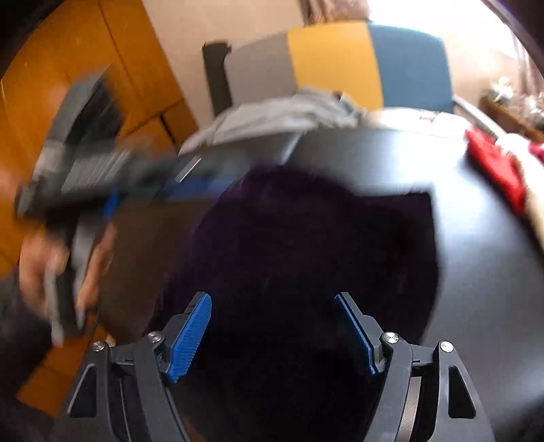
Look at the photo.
(1) Estimate the camera's range to the surface at x=342, y=166.
Solution: Close to 31.7 cm.
(2) which is deeper the surface at x=134, y=283 or the surface at x=407, y=381
Solution: The farther one is the surface at x=134, y=283.
(3) Distance of the surface at x=342, y=166 relative to the surface at x=156, y=285?
Solution: I get 33.8 cm.
(4) Which is closest to the camera between the surface at x=187, y=319 and the surface at x=248, y=130?
Solution: The surface at x=187, y=319 is in front.
(5) Depth to the surface at x=156, y=285, please.
Solution: About 25.8 cm from the camera.
(6) Where along the depth axis is the surface at x=365, y=332, counting from the camera?
Solution: Depth: 8.0 cm.
